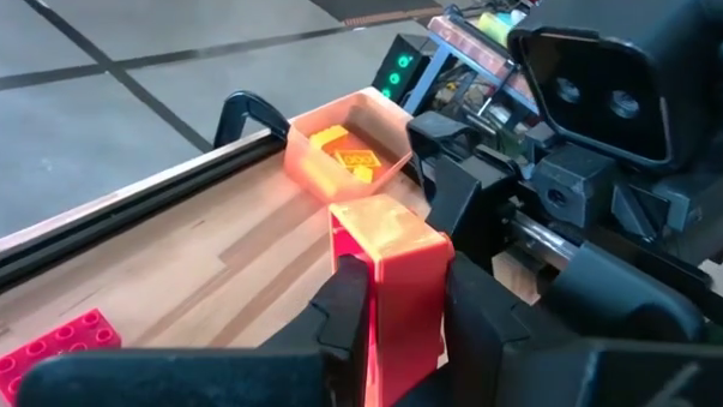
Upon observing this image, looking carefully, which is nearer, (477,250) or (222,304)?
(477,250)

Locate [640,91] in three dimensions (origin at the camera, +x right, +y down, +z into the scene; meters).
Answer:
(0.074, -0.030, 0.101)

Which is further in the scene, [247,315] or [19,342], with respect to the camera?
[247,315]

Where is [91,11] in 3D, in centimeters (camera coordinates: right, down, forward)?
(-141.9, -101.0, 205.9)

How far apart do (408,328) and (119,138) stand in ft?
5.778

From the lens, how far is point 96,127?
1.534 metres

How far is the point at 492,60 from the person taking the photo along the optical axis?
140.6 cm

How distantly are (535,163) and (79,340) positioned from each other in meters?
0.300

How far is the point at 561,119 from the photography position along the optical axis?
13.8cm

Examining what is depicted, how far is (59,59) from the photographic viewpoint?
171.2cm

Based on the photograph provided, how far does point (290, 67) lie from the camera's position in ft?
8.352

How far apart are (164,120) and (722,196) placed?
1.918 meters

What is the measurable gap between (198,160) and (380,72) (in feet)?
7.214

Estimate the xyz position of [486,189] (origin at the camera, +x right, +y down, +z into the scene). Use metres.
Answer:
(0.051, -0.006, 0.157)

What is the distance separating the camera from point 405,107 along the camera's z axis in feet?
5.475

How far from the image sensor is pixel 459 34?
1.440 metres

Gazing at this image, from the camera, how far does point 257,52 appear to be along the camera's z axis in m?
2.519

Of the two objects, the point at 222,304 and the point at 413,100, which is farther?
the point at 413,100

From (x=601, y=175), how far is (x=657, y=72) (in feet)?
0.147

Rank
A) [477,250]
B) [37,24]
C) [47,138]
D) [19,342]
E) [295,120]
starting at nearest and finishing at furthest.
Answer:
[477,250]
[19,342]
[295,120]
[47,138]
[37,24]

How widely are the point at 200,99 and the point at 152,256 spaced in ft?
5.893

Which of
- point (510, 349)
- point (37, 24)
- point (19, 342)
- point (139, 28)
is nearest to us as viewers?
point (510, 349)

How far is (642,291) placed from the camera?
0.107m
